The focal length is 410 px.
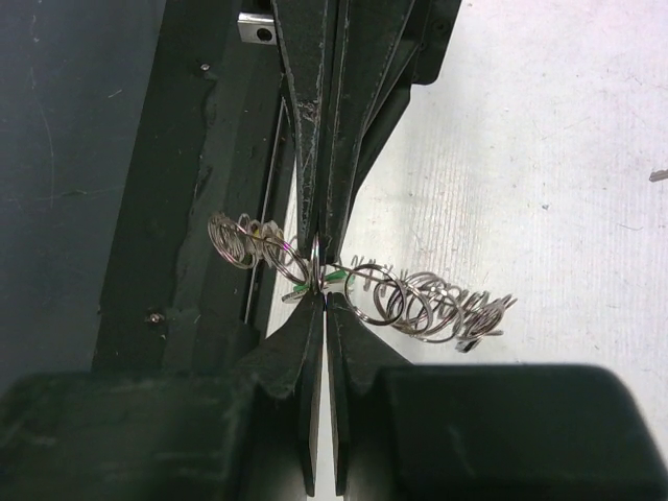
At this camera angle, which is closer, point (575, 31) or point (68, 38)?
point (575, 31)

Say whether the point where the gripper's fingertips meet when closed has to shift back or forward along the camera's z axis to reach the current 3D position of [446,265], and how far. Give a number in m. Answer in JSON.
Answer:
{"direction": "forward", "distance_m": 0.197}

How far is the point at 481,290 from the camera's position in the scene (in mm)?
341

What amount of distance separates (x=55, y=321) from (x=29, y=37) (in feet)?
0.983

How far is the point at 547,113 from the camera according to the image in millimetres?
360

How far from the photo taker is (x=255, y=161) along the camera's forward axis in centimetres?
37.9

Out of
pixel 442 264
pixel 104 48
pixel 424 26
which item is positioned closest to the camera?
pixel 424 26

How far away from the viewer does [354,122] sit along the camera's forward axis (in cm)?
10.9

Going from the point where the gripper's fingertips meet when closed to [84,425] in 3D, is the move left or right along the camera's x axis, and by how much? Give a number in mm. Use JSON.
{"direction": "left", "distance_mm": 16}

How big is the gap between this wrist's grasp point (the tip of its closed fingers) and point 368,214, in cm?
21.9

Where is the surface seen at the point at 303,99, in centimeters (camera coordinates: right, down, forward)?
(-0.8, -3.9, 10.8)

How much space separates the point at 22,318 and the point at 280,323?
0.242m

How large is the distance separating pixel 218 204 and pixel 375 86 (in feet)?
0.958

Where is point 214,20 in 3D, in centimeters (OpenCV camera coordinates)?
(-11.6, -22.7, 40.4)

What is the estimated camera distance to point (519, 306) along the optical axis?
0.336 m

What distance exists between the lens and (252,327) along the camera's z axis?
35.6 centimetres

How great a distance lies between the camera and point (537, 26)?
37.4 centimetres

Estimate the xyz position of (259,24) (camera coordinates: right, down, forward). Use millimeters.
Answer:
(-27, -84, 153)

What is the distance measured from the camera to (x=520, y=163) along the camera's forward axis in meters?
0.355

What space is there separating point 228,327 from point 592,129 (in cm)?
36.0

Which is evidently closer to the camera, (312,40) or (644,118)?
(312,40)

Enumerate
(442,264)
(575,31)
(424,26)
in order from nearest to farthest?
(424,26) < (442,264) < (575,31)

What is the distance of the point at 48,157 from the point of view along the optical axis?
1.309 feet

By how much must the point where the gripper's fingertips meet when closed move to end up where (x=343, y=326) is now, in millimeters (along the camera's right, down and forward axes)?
(6, 1, -43)

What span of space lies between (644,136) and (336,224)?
0.363 metres

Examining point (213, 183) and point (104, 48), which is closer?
point (213, 183)
